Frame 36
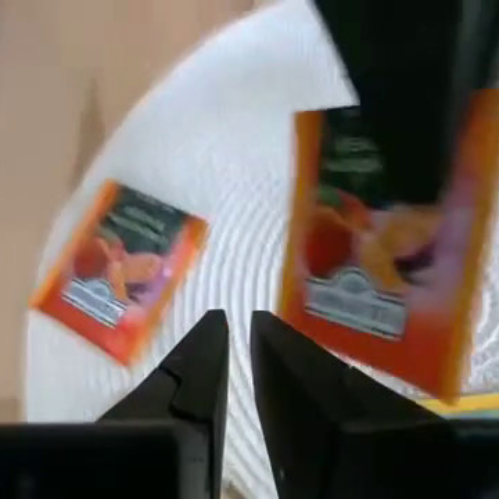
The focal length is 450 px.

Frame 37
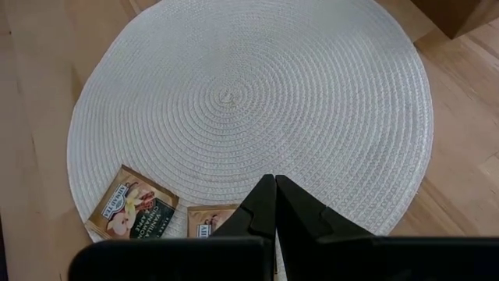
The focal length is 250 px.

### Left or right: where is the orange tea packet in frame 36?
Left

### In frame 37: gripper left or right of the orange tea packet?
Right

